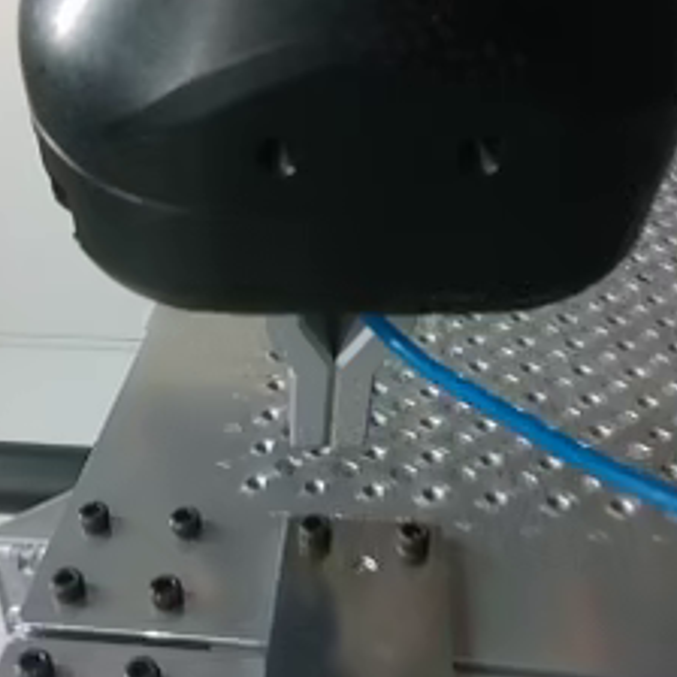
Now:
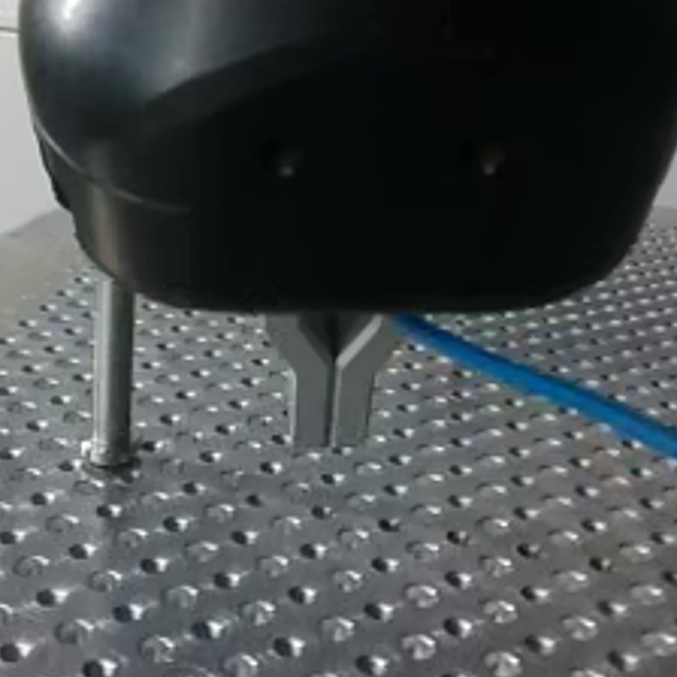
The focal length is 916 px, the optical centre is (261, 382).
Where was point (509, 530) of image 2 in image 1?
out of view
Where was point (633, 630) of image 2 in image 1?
out of view
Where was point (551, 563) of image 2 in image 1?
out of view
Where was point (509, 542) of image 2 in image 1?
out of view
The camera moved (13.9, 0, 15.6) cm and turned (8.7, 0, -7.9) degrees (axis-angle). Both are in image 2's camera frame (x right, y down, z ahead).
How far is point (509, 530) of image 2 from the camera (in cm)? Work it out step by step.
Match in image 1: out of view, so can't triangulate
Depth ≈ 27.4 cm
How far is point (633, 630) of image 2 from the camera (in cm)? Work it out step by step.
Match in image 1: out of view, so can't triangulate
Depth ≈ 23.7 cm
